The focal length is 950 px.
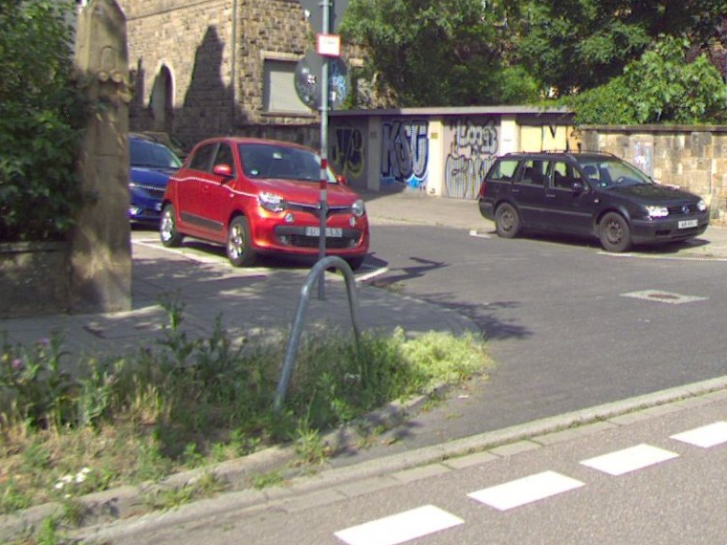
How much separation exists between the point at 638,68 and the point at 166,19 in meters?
24.6

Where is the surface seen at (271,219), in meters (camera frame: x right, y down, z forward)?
(-1.06, -0.61, 11.28)

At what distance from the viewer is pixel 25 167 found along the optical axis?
843cm

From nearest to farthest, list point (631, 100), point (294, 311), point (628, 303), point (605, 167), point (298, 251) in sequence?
point (294, 311) < point (628, 303) < point (298, 251) < point (605, 167) < point (631, 100)

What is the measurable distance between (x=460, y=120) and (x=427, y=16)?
6.58m

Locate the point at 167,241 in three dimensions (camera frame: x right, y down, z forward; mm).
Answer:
(-2677, -445, 13658)

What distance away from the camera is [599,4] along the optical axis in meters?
23.2

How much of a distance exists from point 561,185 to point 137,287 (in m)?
8.50

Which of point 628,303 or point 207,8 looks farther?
point 207,8

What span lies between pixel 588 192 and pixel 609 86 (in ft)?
19.7

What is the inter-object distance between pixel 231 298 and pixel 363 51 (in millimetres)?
28685

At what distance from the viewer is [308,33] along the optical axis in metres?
31.7

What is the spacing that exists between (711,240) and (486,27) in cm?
1998

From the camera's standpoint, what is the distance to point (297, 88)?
3560 centimetres

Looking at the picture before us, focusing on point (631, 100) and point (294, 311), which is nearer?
point (294, 311)

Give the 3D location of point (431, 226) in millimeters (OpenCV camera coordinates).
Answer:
(1342, -858, 18287)

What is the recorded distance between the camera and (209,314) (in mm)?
8321

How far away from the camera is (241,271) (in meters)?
11.2

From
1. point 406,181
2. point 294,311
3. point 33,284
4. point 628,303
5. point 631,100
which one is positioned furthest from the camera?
point 406,181

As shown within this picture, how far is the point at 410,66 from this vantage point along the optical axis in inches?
1332

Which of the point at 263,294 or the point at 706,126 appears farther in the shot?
the point at 706,126

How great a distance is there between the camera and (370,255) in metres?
13.6

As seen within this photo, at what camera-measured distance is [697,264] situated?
12.6 meters
